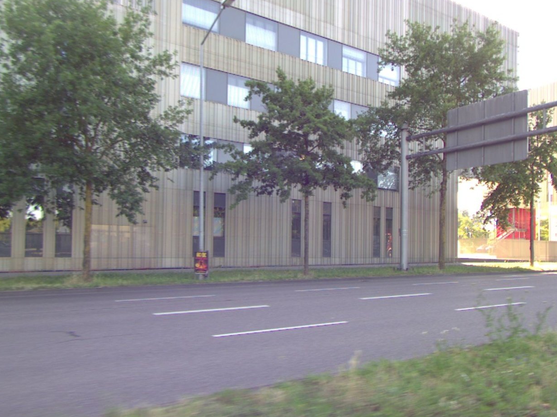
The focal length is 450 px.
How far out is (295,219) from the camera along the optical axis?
2968 centimetres

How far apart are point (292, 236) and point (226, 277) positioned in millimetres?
12220

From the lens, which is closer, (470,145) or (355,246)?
(470,145)

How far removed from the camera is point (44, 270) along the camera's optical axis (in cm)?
1756

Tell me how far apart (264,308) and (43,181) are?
39.1 ft

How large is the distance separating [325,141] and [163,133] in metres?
7.22

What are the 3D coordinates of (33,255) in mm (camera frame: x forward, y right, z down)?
(20530, -11572, 2129)

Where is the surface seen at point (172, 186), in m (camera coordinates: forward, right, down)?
(24.69, -5.92, -1.17)

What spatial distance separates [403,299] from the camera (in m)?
11.5

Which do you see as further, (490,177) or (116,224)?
(490,177)

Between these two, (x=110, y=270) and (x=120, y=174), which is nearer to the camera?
(x=120, y=174)

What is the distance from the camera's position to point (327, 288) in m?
14.7

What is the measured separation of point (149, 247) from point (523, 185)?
2728 centimetres

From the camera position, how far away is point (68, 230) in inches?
848

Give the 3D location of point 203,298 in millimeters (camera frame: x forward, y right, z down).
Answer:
(11723, -2000, 2307)

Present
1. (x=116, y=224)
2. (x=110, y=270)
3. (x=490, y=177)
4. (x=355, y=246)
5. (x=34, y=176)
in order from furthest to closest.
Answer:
(x=490, y=177) > (x=355, y=246) > (x=116, y=224) > (x=110, y=270) > (x=34, y=176)

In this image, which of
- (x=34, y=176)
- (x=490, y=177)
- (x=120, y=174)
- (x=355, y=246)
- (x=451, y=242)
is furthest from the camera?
(x=451, y=242)

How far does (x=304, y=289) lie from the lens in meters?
14.1

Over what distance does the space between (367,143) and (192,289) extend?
1589cm

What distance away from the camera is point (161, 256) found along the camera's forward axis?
78.9ft

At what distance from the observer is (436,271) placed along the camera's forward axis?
24.2 metres

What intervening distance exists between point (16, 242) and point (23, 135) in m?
8.83

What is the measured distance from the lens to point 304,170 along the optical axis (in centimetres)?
1990
